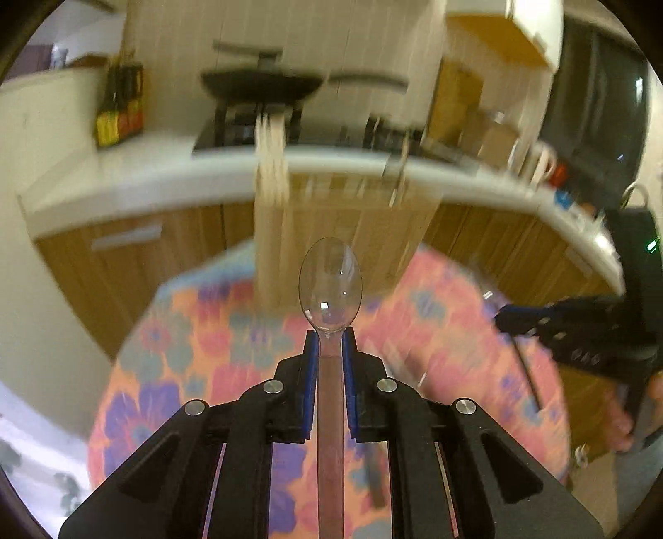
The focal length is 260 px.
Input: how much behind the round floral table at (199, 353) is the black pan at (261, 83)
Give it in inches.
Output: approx. 6.8 inches
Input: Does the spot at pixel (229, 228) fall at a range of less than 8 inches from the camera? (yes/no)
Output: no
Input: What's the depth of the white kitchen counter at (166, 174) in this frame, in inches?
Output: approx. 11.1 inches
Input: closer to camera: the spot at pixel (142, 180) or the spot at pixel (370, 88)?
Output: the spot at pixel (142, 180)
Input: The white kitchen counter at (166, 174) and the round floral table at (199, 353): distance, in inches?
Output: approx. 9.7 inches
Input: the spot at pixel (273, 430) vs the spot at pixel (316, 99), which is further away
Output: the spot at pixel (316, 99)
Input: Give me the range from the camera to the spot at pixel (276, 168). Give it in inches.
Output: approx. 8.6 inches
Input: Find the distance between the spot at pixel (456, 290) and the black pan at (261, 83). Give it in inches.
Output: approx. 21.2 inches
